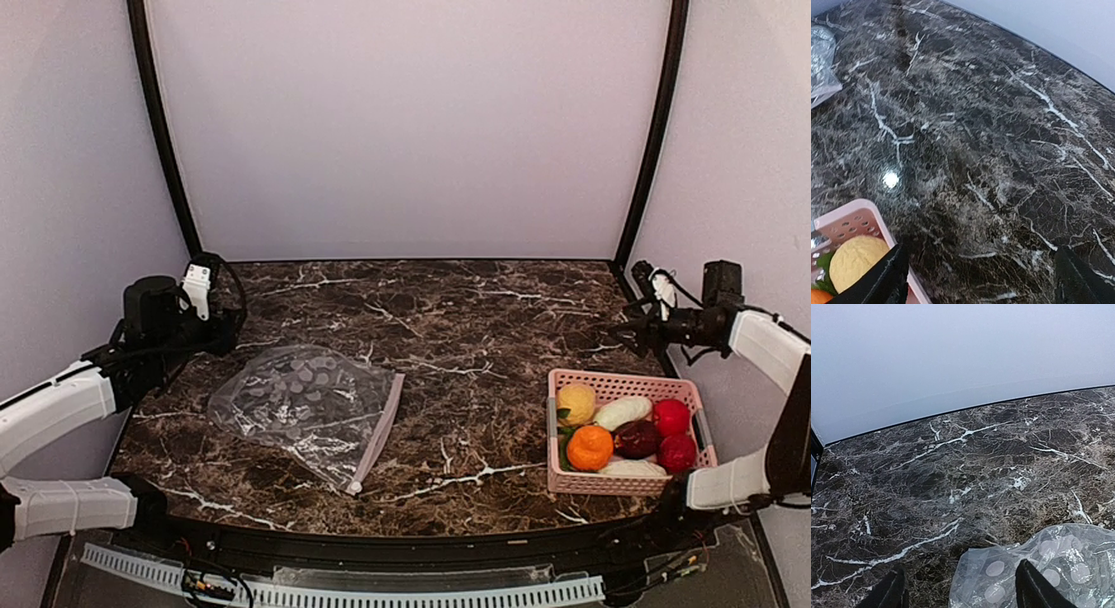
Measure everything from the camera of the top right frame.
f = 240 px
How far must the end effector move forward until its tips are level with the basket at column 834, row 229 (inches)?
2.6 in
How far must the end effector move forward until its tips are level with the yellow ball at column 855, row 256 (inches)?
1.7 in
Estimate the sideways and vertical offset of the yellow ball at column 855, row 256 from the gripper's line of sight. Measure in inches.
4.2 in left, 3.0 in down
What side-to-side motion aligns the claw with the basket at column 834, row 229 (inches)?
5.5 in left
